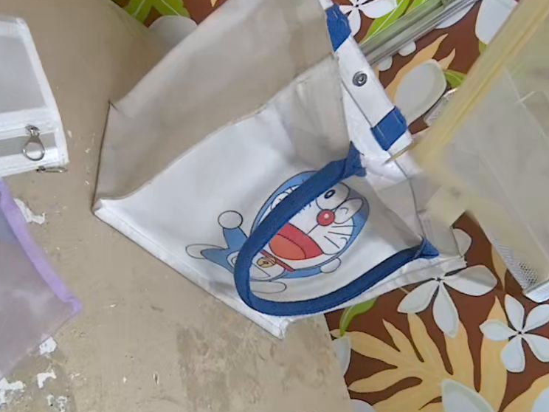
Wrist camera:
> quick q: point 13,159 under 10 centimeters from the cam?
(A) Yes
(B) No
(B) No
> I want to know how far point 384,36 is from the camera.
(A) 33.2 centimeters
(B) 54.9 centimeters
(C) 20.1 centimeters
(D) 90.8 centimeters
(D) 90.8 centimeters
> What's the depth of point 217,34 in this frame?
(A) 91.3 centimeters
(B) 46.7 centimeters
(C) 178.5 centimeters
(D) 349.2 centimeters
(B) 46.7 centimeters
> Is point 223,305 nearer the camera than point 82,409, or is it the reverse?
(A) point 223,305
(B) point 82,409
(B) point 82,409
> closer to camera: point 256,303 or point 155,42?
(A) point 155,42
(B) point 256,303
(B) point 256,303
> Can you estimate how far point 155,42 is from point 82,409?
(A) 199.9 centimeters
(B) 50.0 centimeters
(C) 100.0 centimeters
(B) 50.0 centimeters
